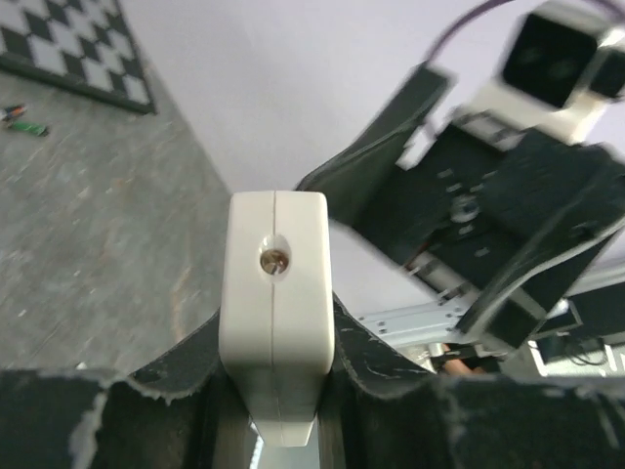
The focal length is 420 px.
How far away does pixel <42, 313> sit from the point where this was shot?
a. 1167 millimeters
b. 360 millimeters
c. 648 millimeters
b.
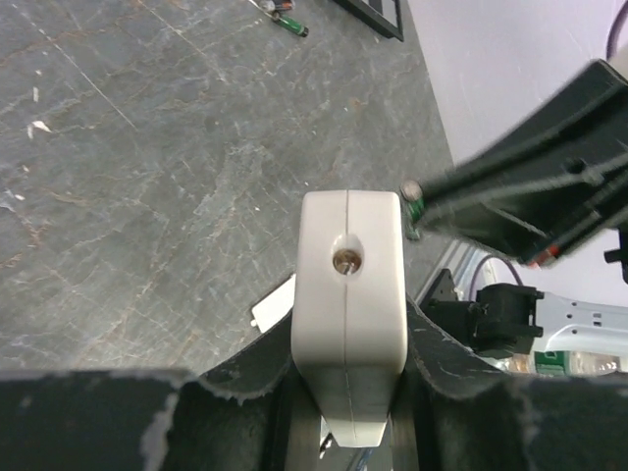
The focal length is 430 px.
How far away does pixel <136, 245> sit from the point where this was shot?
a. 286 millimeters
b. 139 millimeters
a.
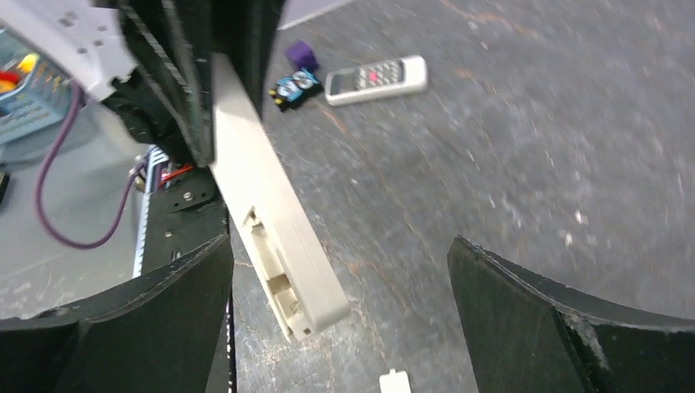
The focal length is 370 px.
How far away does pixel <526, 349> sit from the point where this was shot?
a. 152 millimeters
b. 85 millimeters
b.
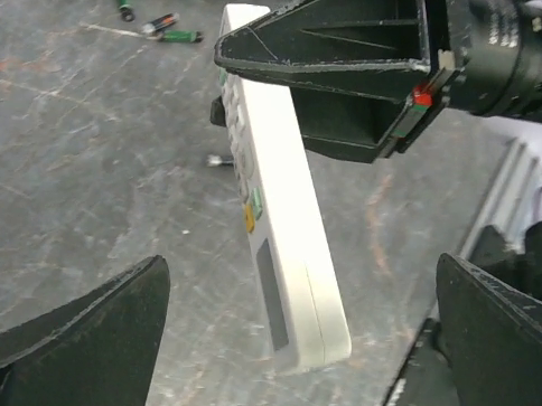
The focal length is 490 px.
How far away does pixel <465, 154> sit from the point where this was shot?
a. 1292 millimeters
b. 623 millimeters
b.
